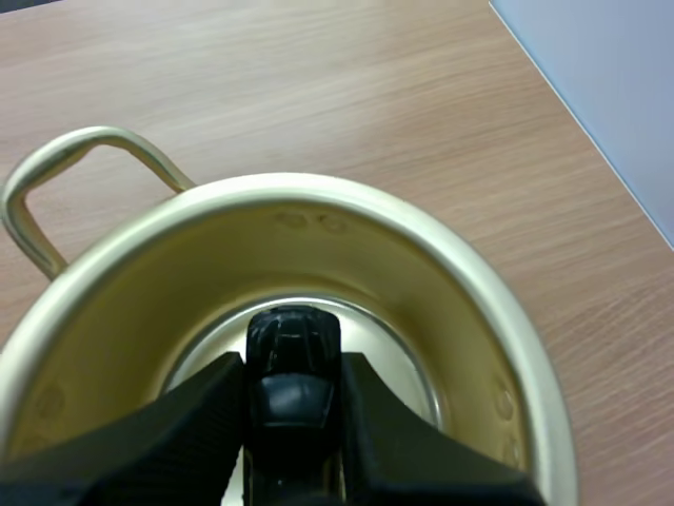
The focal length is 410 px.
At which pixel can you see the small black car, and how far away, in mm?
[293,353], 107 mm

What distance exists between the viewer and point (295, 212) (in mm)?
145

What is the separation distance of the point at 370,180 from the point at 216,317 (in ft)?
0.357

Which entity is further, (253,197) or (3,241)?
(3,241)

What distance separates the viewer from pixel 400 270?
148mm

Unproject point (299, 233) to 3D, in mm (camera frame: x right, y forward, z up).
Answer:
(-15, 154, 9)

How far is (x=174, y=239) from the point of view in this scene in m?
0.140

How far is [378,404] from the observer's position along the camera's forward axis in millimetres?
80

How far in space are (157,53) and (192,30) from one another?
3.0 centimetres

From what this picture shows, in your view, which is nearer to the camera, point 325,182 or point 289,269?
point 325,182

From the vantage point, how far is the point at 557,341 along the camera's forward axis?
7.32 inches

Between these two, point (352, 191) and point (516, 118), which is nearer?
point (352, 191)

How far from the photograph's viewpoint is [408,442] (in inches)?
2.53

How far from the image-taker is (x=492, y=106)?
244mm

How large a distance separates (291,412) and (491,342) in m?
0.062

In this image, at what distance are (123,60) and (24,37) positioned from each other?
0.261ft

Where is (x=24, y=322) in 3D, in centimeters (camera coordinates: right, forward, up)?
(-9.5, 12.1, -1.9)

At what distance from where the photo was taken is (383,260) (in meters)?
0.150
